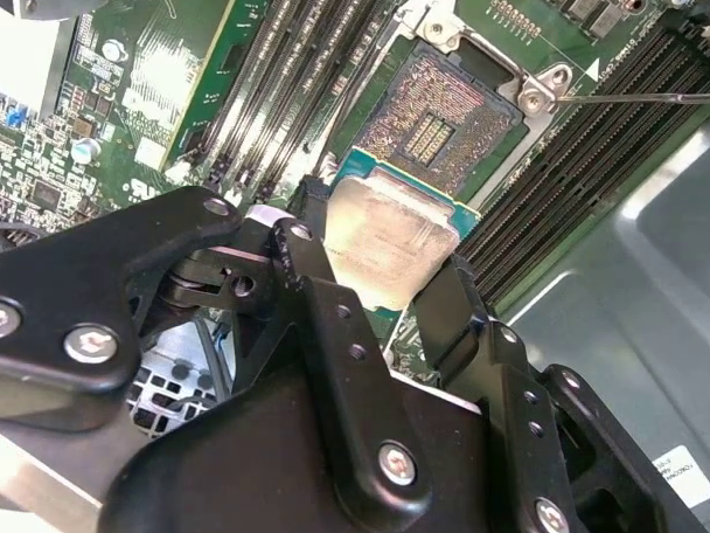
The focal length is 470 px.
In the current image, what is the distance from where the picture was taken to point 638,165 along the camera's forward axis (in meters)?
0.194

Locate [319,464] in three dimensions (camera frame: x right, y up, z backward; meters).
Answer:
(-0.005, -0.028, -0.064)

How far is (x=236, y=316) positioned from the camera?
10.6 centimetres

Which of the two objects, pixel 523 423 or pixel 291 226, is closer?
pixel 523 423

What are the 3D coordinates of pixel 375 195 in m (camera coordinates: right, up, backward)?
(0.006, 0.020, -0.134)

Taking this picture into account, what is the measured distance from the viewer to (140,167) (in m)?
0.200

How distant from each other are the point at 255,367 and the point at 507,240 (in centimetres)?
15.5

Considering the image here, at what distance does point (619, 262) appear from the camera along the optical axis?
0.196 m

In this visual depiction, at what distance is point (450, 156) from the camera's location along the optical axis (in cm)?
19.3

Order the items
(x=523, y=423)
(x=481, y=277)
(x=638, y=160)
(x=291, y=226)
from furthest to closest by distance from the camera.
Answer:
(x=481, y=277) → (x=638, y=160) → (x=291, y=226) → (x=523, y=423)

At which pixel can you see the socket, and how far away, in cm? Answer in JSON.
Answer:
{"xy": [440, 112], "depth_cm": 18.3}

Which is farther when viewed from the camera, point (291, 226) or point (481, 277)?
point (481, 277)

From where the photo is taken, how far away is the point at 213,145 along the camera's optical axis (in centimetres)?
18.9

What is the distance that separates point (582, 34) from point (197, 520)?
19.2 centimetres

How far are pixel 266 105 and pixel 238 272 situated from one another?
10.4cm

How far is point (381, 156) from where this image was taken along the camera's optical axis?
0.192 m

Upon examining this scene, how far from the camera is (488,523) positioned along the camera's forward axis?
0.226ft

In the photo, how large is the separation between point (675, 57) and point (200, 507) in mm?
209
